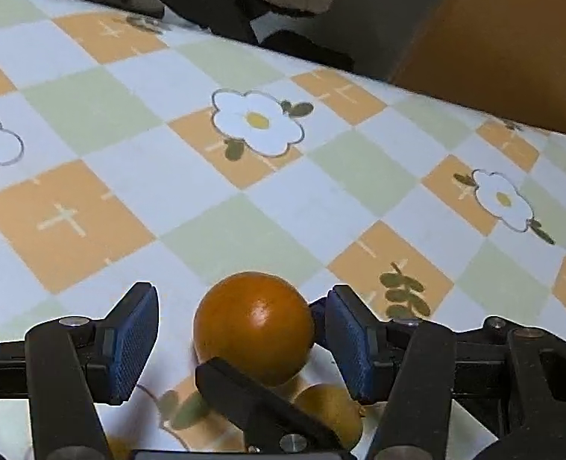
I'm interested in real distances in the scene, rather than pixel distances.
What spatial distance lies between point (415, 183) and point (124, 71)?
0.611 ft

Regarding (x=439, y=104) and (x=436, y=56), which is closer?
(x=439, y=104)

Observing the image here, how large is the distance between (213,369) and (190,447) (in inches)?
1.48

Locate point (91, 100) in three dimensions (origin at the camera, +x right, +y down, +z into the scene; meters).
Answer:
(-0.099, -0.066, 0.272)

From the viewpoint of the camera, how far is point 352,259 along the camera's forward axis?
0.902ft

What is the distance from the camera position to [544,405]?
0.242 feet

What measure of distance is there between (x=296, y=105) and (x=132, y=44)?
108mm

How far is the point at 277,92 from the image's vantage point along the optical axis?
1.127 feet

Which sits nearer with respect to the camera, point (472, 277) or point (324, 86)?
point (472, 277)

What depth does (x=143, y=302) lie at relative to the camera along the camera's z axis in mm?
134

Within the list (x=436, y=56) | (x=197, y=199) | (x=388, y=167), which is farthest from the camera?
(x=436, y=56)

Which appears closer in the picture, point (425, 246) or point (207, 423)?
point (207, 423)

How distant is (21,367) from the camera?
9.4cm

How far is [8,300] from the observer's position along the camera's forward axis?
189 mm

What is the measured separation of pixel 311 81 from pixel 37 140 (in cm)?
19.5

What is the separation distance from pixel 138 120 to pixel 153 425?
15.9cm

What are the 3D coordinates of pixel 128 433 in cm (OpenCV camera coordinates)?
(-5.2, 7.1, 17.9)

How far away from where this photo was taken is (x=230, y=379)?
0.165m

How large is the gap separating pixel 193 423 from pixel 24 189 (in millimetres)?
121

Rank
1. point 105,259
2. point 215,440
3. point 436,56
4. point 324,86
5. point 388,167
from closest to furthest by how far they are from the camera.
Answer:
point 215,440
point 105,259
point 388,167
point 324,86
point 436,56

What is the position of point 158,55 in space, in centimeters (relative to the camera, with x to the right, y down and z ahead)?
(-7.5, -10.5, 32.0)

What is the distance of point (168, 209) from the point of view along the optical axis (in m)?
0.249

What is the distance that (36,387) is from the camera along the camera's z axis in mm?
79
